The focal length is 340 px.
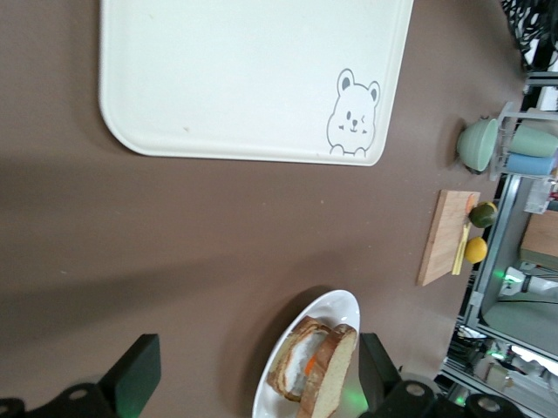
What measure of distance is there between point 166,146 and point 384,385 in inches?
8.61

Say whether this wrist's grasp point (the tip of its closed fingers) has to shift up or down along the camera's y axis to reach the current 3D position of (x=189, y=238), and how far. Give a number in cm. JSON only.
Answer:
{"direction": "up", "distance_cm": 4.0}

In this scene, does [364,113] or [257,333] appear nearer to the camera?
[257,333]

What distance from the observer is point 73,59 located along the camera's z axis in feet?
0.66

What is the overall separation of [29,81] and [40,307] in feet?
0.47

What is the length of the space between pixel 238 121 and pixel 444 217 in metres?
0.67

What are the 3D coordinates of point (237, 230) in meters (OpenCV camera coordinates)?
(-0.044, 0.017, 0.336)

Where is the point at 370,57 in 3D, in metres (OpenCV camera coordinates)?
(0.112, -0.197, 0.426)

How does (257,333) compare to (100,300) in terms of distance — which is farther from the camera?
(257,333)

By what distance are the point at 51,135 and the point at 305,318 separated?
0.35 meters

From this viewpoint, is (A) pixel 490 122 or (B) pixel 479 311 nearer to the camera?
(A) pixel 490 122

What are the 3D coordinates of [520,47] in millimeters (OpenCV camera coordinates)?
(695, -484, 978)

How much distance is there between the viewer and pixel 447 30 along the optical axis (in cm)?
58.8

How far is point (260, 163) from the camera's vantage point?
0.34 metres

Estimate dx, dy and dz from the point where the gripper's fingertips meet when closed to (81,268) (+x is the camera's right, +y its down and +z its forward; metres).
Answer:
(-0.130, -0.023, 0.070)

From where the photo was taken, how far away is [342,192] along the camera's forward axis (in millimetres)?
464

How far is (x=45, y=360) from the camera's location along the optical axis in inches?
9.12

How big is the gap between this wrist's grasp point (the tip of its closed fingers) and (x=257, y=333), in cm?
25.3

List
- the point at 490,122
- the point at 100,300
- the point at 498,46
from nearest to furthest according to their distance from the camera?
the point at 100,300, the point at 490,122, the point at 498,46

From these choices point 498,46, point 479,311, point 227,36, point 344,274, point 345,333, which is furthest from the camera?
point 479,311

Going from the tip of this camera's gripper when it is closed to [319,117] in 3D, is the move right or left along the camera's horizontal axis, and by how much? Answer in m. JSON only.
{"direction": "right", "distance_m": 0.053}

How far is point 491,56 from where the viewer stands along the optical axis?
80.9cm

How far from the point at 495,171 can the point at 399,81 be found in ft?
2.54

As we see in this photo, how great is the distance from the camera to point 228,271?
1.119ft

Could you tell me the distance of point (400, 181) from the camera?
0.60m

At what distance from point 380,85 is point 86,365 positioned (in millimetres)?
456

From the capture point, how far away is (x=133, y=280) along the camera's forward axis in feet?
0.88
